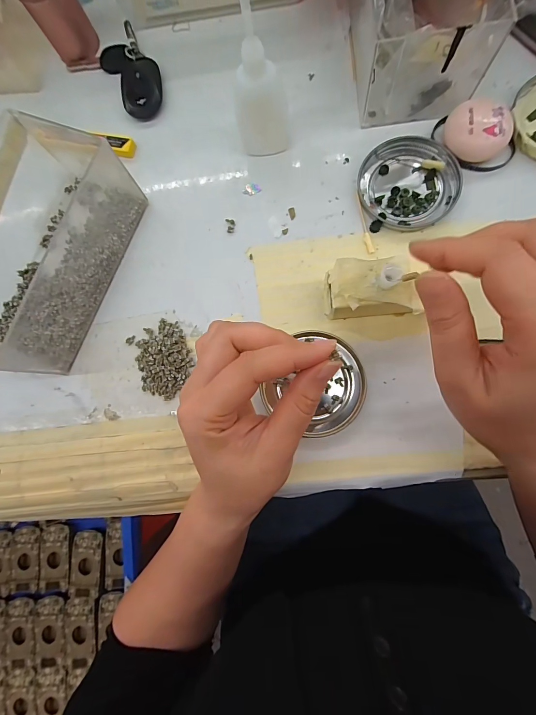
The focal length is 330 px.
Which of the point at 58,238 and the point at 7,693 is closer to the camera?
the point at 58,238

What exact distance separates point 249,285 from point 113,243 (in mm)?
123

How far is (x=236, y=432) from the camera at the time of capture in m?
0.174

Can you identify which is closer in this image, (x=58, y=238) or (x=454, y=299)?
(x=454, y=299)

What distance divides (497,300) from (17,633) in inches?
30.84

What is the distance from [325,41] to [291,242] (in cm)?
19.7

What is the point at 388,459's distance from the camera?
0.819ft

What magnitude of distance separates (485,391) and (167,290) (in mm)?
245

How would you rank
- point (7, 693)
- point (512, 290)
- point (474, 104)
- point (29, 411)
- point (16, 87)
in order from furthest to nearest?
point (7, 693) > point (16, 87) > point (29, 411) > point (474, 104) > point (512, 290)

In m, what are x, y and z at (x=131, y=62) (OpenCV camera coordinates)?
(-0.130, -0.281, 0.314)

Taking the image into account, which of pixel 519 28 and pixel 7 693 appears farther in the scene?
pixel 7 693

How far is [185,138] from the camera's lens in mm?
312

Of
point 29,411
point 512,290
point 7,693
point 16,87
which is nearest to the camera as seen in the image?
point 512,290

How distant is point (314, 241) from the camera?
0.278m

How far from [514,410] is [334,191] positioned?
220 millimetres

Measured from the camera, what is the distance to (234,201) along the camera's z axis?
0.292m

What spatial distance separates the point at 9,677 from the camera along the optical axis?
1.692 feet

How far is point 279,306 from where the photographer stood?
0.275 metres

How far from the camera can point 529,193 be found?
0.867 ft

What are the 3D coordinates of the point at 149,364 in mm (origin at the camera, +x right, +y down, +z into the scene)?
(-99, 6, 276)

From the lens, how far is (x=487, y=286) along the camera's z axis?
14.5cm

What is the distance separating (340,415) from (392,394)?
4.3 cm

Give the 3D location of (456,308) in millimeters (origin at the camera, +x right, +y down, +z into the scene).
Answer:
(87, -23, 152)
